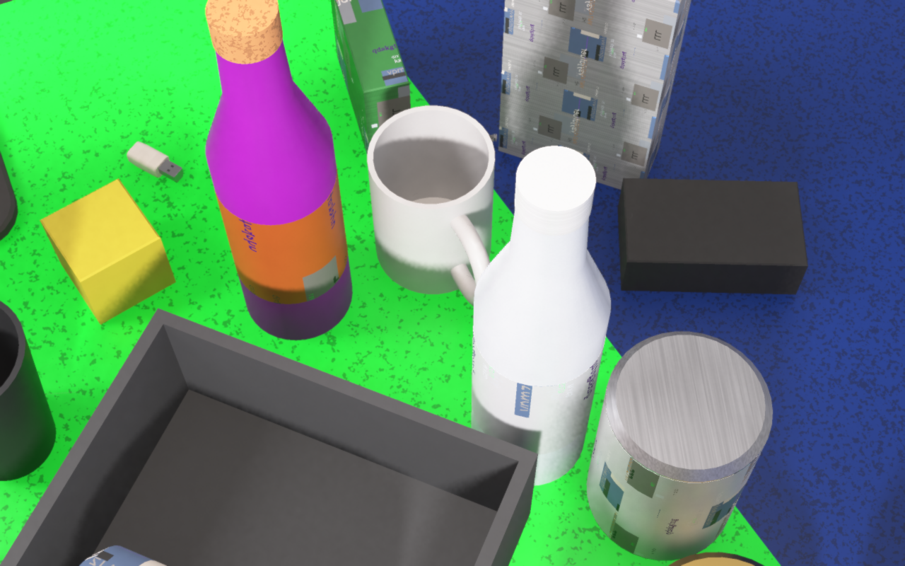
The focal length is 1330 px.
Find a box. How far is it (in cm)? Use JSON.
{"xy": [370, 64], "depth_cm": 73.8}
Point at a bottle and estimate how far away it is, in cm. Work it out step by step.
Location: (541, 318)
Edges: (474, 301), (606, 327)
Size in pixels = sqrt((606 - 474)^2 + (327 - 301)^2) = 135 px
Physical size: about 5.8 cm
Distance from the camera = focal length * physical size / size in pixels = 1330 * 5.8 / 135 = 57.1 cm
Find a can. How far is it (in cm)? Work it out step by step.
Location: (676, 443)
Edges: (602, 410), (746, 481)
Size in pixels = sqrt((746 - 602)^2 + (481 - 410)^2) = 161 px
Physical size: about 7.2 cm
Distance from the camera = focal length * physical size / size in pixels = 1330 * 7.2 / 161 = 59.5 cm
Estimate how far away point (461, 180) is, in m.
0.75
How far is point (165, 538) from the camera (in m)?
0.67
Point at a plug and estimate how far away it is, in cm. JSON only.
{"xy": [153, 162], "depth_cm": 77.8}
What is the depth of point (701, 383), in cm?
59.3
